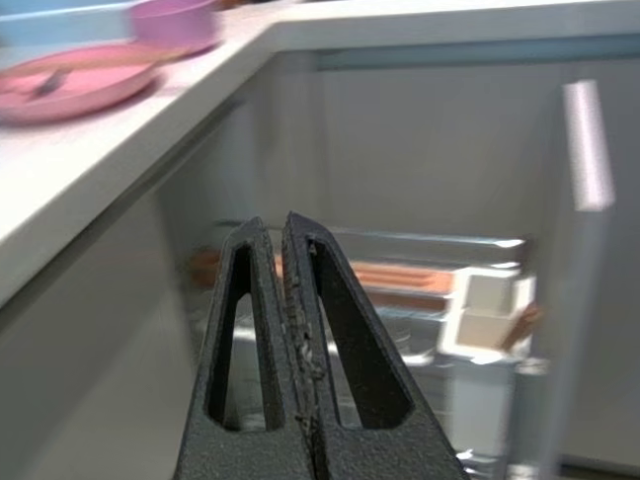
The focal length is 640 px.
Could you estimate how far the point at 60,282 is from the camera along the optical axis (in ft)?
1.596

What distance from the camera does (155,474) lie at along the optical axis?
0.666m

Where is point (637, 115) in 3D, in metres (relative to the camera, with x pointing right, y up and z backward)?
(0.371, 0.146, -0.833)

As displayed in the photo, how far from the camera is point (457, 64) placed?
2.794 feet

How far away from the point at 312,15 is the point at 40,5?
1.322ft

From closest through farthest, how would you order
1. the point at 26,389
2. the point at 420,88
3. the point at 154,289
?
the point at 26,389, the point at 154,289, the point at 420,88

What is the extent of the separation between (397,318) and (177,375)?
0.867ft

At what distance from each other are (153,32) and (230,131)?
0.198 m

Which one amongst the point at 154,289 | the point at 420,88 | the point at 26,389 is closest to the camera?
the point at 26,389

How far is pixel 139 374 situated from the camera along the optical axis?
620 millimetres

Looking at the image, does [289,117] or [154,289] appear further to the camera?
[289,117]

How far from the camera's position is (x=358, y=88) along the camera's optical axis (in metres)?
0.897

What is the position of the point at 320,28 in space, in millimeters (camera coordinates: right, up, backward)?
(-4, 273, -856)

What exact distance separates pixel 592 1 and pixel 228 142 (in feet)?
1.509

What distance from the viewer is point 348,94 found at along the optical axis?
90.6 centimetres

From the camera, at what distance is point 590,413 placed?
107.2cm

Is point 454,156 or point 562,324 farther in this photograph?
point 454,156

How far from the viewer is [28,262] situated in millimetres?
414

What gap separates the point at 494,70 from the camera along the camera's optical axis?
0.845 m

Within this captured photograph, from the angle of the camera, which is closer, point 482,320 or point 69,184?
point 69,184

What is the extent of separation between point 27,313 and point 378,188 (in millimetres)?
614

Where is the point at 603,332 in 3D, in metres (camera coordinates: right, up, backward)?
(0.408, -0.138, -0.991)

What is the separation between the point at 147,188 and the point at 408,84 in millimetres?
415
